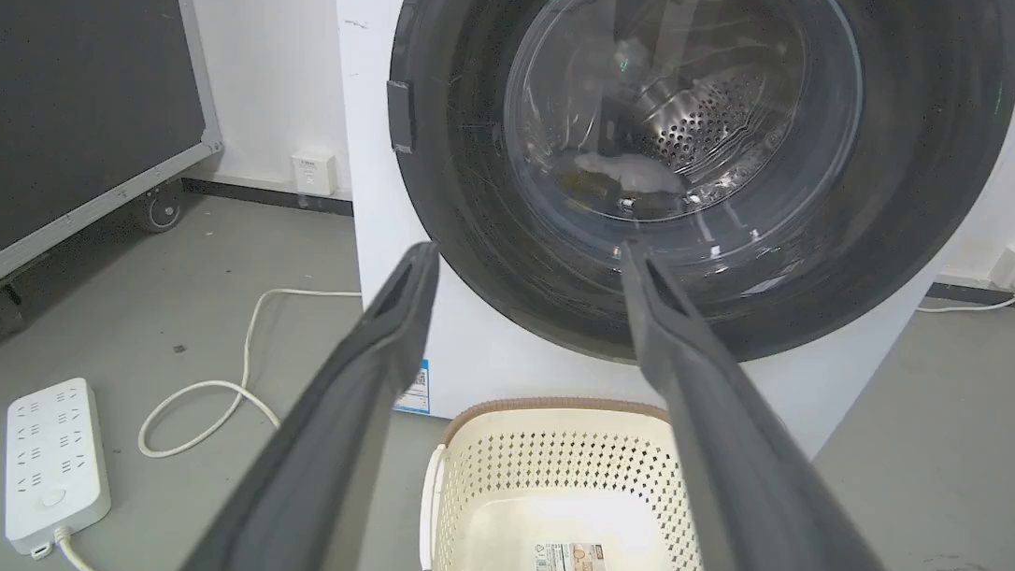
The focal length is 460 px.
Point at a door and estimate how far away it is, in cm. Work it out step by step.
Position in the image: (921, 134)
Edge pixels: (391, 130), (1006, 130)
Span in the image = 1006 - 391 = 615 px
True span: about 48.1 cm
Distance from the camera = focal length * true span / span in the image = 460 * 48.1 / 615 = 36.0 cm
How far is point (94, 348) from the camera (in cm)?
72.9
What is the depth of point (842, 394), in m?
0.534
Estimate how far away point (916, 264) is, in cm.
38.1
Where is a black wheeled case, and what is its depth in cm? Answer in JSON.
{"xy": [61, 70], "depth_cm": 68.4}
